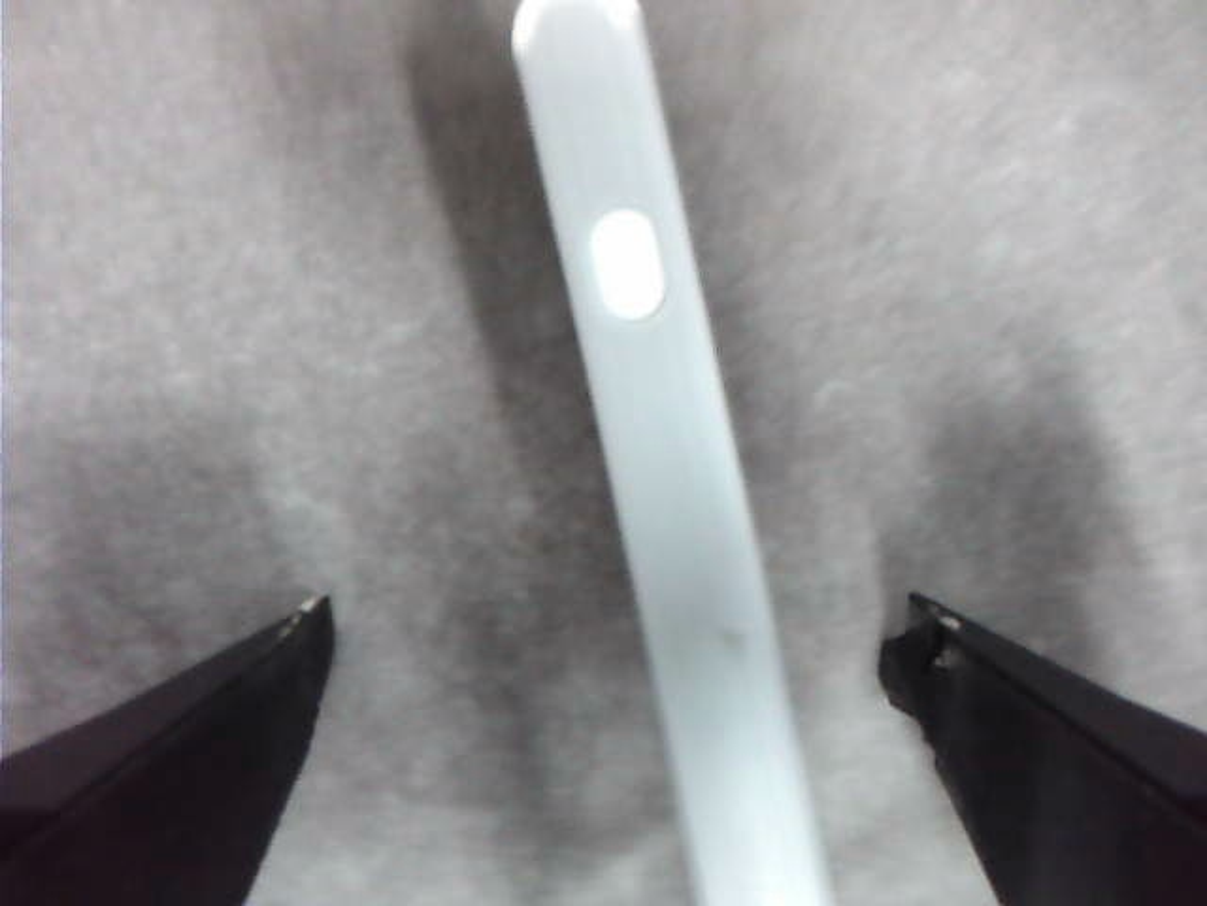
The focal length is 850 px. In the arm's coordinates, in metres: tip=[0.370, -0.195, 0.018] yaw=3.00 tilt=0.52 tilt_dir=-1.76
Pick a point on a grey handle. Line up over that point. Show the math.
Grey handle: pixel (659, 474)
Where the gripper would land: (616, 626)
Gap right in the picture ≈ 0.006 m
Gap up in the picture ≈ 0.022 m
Picture right, in the arm's axes = (cos(yaw), sin(yaw)) = (cos(3.00), sin(3.00)) = (-0.990, 0.141)
Picture up, in the arm's axes = (-sin(yaw), cos(yaw)) = (-0.141, -0.990)
Move = gap right × picture right + gap up × picture up = 0.006 × (-0.990, 0.141) + 0.022 × (-0.141, -0.990) = (-0.009, -0.021) m
New position = tip + move = (0.370, -0.195) + (-0.009, -0.021) = (0.361, -0.216) m
Distance to move = √((-0.009)² + (-0.021)²) = 0.023 m
Lined up already (within 0.02 m)? 0.023 ≥ 0.02, so no
